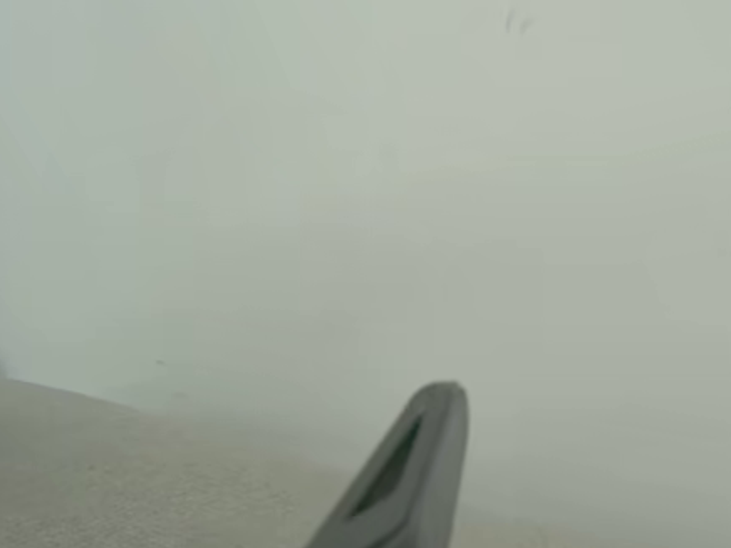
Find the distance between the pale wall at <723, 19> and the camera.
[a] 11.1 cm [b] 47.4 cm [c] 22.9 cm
b
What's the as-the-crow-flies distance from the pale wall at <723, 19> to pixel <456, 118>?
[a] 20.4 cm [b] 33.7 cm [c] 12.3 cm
a
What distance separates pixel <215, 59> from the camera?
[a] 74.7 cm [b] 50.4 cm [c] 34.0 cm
a
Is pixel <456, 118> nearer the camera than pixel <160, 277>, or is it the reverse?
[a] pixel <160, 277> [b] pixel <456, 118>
b
